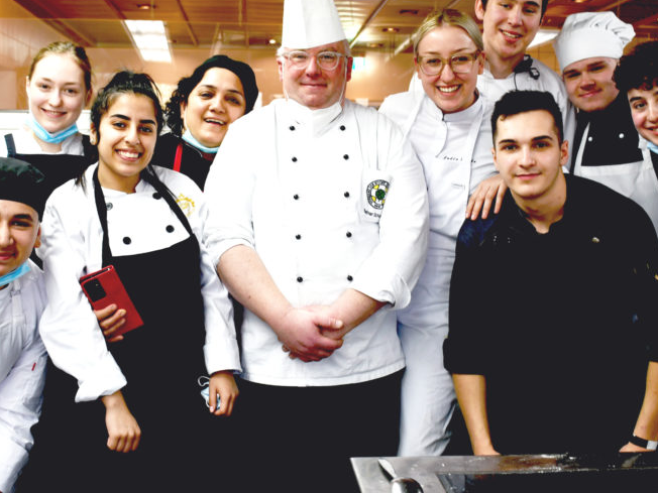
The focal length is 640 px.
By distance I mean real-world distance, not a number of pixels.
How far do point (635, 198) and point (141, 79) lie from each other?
1.50 metres

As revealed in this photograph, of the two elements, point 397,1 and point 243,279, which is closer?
point 243,279

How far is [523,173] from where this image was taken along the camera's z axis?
1.51m

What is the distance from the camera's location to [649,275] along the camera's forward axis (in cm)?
150

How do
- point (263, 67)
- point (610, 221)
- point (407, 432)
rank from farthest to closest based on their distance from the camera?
point (263, 67) → point (407, 432) → point (610, 221)

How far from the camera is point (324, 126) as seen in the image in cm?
174

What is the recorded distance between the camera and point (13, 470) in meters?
1.60

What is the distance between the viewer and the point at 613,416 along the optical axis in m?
1.58

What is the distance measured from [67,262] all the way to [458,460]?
3.61 feet

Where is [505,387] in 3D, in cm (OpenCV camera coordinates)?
(44, 35, 159)

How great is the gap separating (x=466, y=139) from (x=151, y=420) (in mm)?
1170

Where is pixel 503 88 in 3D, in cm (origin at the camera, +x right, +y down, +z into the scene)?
(56, -51, 203)

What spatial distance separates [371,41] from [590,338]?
4055 mm

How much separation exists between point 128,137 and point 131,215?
0.20 m

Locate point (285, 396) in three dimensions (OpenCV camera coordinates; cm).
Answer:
(-11, 38, 168)

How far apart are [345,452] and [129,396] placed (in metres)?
0.57

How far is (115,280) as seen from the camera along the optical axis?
162cm

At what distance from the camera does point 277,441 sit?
169cm

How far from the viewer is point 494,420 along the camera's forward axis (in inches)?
63.8

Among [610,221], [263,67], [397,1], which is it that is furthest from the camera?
[397,1]

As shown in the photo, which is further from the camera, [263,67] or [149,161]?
[263,67]

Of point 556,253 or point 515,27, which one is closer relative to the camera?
point 556,253

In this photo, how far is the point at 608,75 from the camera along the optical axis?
1978 mm
